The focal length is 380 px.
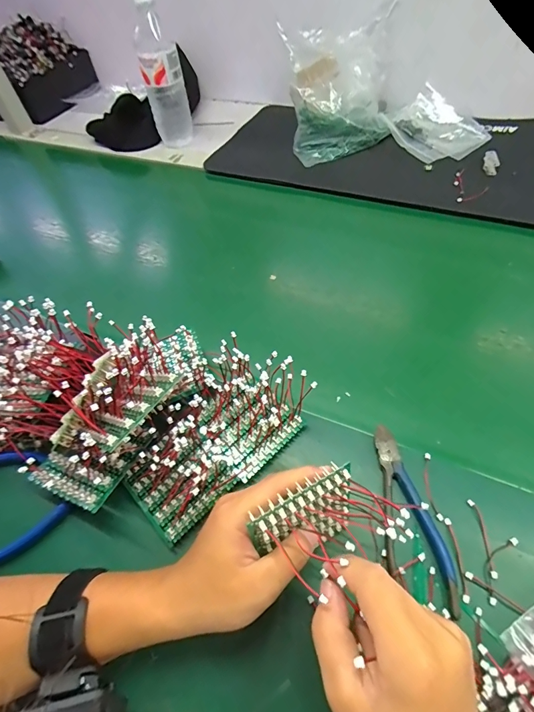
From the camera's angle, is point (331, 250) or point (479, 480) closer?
point (479, 480)

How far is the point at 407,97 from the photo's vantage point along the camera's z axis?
0.731 m

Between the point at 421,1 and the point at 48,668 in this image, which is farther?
the point at 421,1

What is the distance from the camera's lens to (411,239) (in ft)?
1.681

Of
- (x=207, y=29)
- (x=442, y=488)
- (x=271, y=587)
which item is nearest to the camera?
(x=271, y=587)

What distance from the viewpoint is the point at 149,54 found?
2.125 ft

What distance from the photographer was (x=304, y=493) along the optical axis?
253 millimetres

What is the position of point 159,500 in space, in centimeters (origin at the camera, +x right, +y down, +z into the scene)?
(-9.5, 12.7, 33.1)

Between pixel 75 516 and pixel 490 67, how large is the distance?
951 mm

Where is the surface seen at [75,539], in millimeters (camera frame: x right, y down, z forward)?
(-170, 163, 332)

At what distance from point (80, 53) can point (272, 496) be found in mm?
1203

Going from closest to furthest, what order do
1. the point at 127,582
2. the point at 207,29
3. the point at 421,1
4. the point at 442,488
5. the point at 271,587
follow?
the point at 271,587
the point at 127,582
the point at 442,488
the point at 421,1
the point at 207,29

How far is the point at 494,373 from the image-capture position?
1.456ft

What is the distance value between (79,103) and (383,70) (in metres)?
0.720

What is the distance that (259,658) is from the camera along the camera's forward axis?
0.904 feet

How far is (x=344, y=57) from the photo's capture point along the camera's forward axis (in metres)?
0.700

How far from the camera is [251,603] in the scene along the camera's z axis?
239 mm

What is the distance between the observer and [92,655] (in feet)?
0.799

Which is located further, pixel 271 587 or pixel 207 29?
pixel 207 29

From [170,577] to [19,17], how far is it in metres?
1.168

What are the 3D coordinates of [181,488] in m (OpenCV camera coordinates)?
(-0.075, 0.116, 0.329)

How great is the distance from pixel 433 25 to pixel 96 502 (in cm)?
89.4

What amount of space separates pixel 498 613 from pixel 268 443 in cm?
21.1
